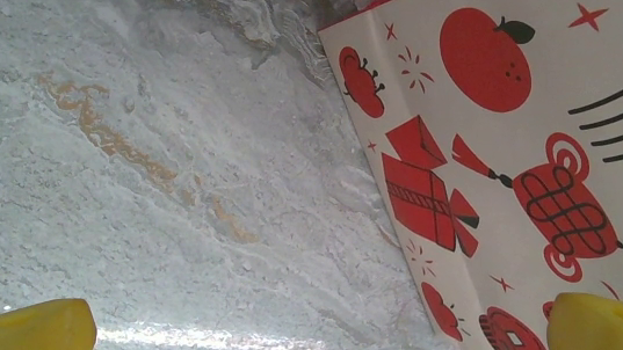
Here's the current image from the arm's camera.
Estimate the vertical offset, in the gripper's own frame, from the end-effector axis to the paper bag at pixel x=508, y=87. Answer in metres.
up: 0.025
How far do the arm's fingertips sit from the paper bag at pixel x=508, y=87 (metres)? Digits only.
0.105
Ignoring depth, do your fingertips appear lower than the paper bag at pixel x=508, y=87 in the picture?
yes
